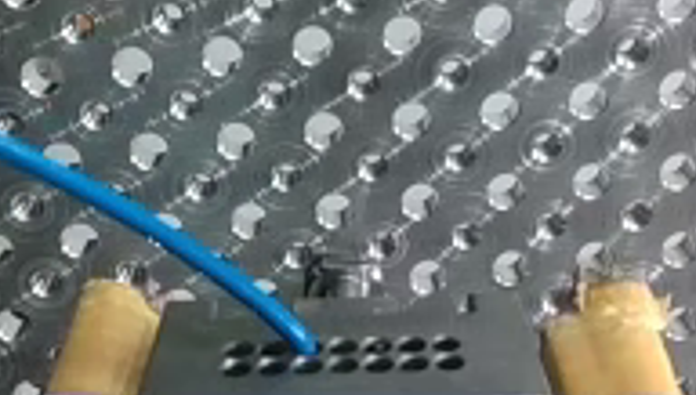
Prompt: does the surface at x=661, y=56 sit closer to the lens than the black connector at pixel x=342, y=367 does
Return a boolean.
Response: False

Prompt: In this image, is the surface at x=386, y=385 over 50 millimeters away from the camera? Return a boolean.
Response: True

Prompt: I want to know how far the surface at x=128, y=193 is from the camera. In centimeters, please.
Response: 25.0 centimeters.

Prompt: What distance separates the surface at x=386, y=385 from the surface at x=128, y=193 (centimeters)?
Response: About 15.3 centimeters, straight-line.

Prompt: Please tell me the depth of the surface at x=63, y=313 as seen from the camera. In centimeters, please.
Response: About 26.1 centimeters.

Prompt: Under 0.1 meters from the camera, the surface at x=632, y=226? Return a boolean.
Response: False

